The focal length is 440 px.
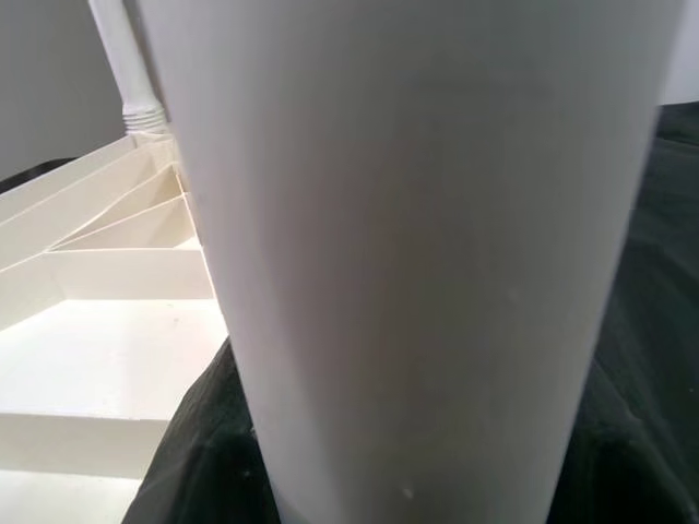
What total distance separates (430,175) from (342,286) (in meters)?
0.017

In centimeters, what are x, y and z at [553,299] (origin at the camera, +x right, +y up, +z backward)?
(2.6, -0.5, -5.6)

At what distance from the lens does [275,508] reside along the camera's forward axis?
6.5cm

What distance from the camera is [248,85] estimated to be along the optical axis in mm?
49

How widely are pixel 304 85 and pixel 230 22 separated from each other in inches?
0.40

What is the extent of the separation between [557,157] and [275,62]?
3.2 cm

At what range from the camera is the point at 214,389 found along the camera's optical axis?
2.65 inches

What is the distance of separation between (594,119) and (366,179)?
1.02 inches

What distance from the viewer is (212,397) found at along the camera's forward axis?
66mm

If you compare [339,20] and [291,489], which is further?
[291,489]

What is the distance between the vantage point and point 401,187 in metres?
0.049

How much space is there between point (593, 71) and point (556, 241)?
0.019 meters

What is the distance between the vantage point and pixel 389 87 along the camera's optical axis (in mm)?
45

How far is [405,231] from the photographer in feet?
0.166

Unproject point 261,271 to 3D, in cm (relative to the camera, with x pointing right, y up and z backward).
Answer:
(-1.2, -0.2, -5.9)

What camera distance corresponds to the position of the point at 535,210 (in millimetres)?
50

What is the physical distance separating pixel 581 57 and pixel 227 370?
0.063 m

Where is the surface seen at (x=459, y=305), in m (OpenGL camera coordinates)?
(0.013, -0.006, -0.054)

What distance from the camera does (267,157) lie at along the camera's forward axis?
52 millimetres
